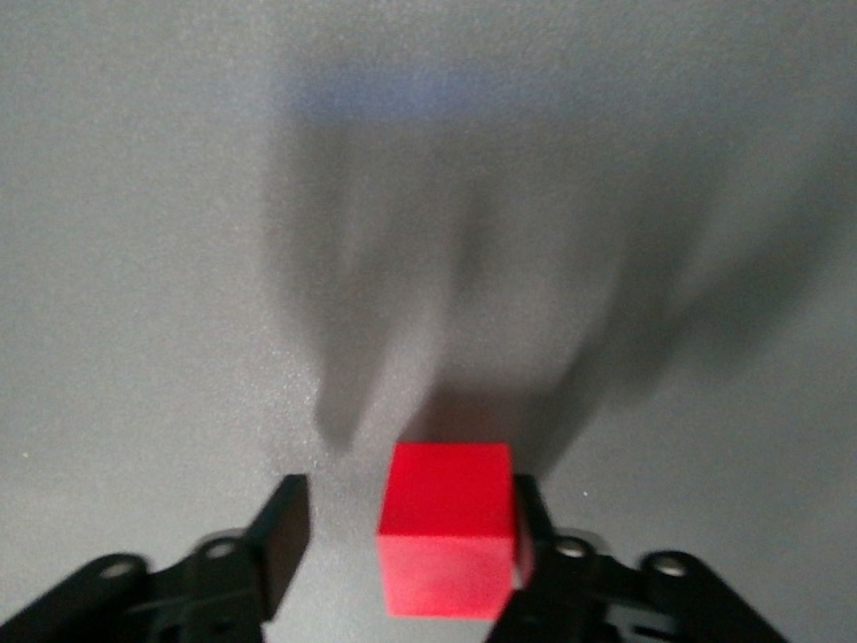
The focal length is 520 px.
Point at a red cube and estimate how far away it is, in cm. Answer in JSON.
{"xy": [447, 515], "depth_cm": 13.1}
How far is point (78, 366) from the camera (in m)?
0.15
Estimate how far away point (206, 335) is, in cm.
14.6
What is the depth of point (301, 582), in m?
0.19
